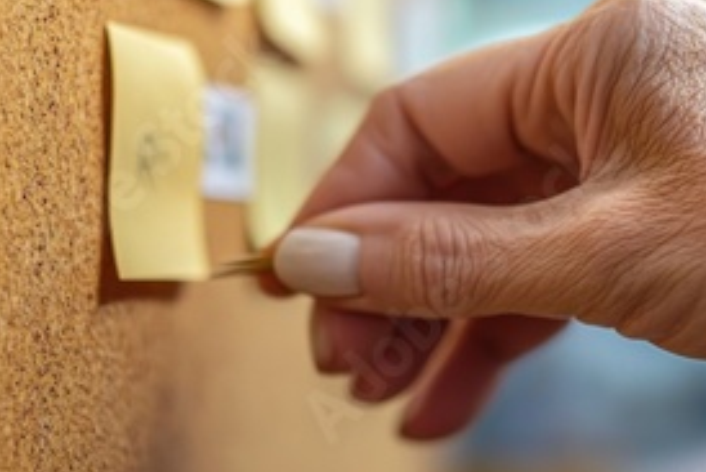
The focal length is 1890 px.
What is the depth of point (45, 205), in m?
0.345
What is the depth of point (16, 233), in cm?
33.5
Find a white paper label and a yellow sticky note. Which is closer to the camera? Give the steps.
White paper label: pixel (228, 145), depth ≈ 43.5 cm
Yellow sticky note: pixel (155, 156), depth ≈ 38.8 cm
Depths: 38.8 < 43.5
Closer to the camera: yellow sticky note
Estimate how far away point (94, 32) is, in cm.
36.3
